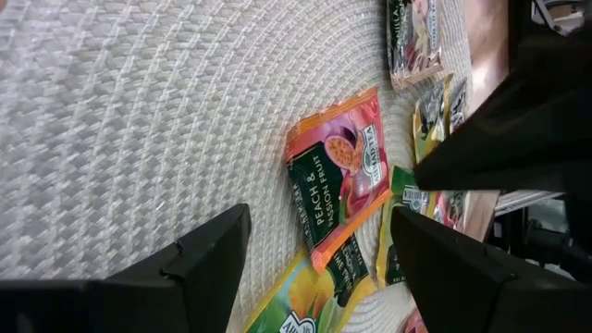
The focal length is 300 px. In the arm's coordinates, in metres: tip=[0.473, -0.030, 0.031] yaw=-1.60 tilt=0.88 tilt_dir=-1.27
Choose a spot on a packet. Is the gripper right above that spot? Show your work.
Packet: at (336, 156)
Where the gripper would land: (300, 215)
Offset right in the picture ~ 0.022 m
Offset up in the picture ~ 0.023 m
Picture right, in the arm's axes = (cos(yaw), sin(yaw)) = (cos(-1.60), sin(-1.60)) = (-0.029, -1.000)
Picture up, in the arm's axes = (-sin(yaw), cos(yaw)) = (1.000, -0.029)
Move = offset right * picture right + offset up * picture up = 0.022 * (-0.029, -1.000) + 0.023 * (1.000, -0.029) = (0.022, -0.023) m
Goal = tip + move = (0.473, -0.030) + (0.022, -0.023) = (0.495, -0.053) m
Length of the move = sqrt(0.022**2 + (-0.023)**2) = 0.032 m
Lined up (within 0.02 m)? 0.032 >= 0.02, so no
